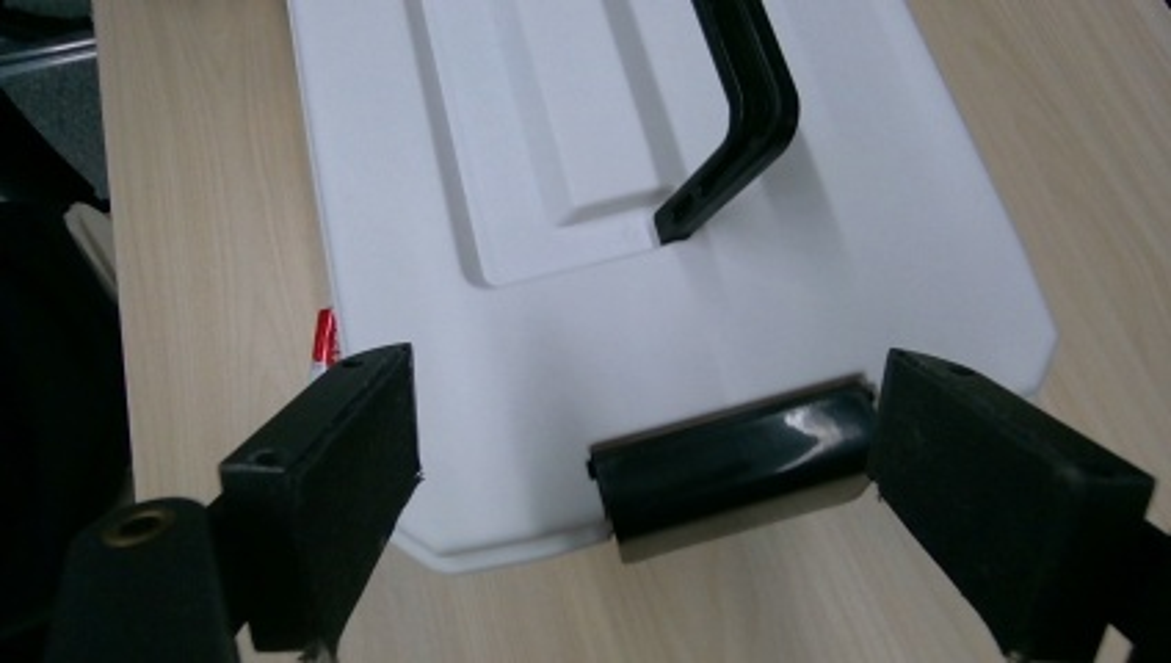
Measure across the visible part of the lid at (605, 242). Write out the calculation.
Physical size ≈ 17.2 cm
Endpoints: (336, 294), (984, 170)
Size in pixels = √((984 - 336)² + (294 - 170)²) = 660 px
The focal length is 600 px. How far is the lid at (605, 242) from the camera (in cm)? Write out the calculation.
Distance = focal length · physical size / size in pixels = 600 · 17.2 / 660 = 15.6 cm
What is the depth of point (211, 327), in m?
0.302
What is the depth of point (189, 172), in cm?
32.5
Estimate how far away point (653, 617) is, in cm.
26.6
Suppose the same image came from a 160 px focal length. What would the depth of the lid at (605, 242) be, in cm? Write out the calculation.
Distance = focal length · physical size / size in pixels = 160 · 17.2 / 660 = 4.2 cm
